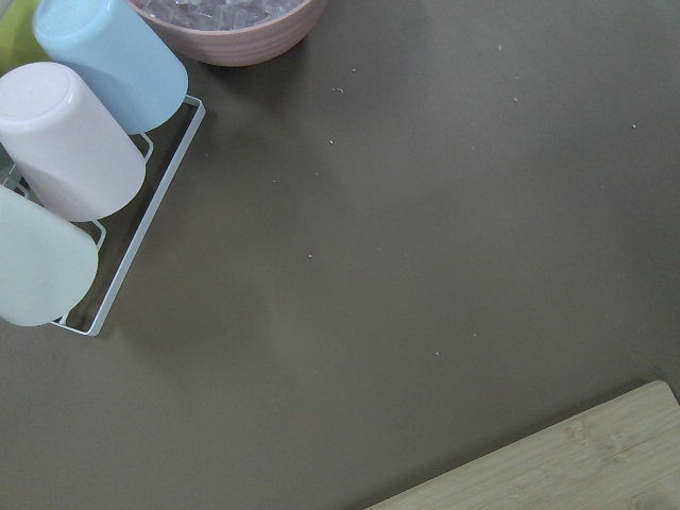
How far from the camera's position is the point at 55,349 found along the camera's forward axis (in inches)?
16.12

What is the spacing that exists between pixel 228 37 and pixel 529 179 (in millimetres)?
288

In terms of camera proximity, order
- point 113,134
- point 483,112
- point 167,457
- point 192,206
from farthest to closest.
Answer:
point 483,112
point 192,206
point 167,457
point 113,134

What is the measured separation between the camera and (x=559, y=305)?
42.3 cm

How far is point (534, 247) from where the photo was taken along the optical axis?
43.7cm

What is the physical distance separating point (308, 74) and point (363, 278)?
21.1 centimetres

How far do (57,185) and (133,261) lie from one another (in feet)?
0.418

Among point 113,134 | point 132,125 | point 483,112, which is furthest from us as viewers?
point 483,112

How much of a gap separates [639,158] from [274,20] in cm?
35.2

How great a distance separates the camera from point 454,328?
417mm

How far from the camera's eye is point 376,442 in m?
0.391

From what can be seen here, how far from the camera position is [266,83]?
0.481 m

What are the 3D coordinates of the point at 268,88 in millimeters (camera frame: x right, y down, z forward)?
(-70, -164, 479)

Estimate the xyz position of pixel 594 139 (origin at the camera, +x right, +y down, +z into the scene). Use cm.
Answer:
(24.0, -11.2, 46.7)

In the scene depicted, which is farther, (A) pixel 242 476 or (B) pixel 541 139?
(B) pixel 541 139

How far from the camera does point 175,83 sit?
14.36 inches

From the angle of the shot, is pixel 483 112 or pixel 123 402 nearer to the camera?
pixel 123 402

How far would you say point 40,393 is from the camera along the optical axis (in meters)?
0.399

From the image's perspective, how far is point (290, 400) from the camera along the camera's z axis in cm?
40.0

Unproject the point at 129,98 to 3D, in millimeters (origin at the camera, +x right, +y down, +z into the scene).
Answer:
(-147, -111, 342)

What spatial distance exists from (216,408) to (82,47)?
275mm

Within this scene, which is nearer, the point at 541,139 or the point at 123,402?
the point at 123,402

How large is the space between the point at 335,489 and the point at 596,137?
0.392 m
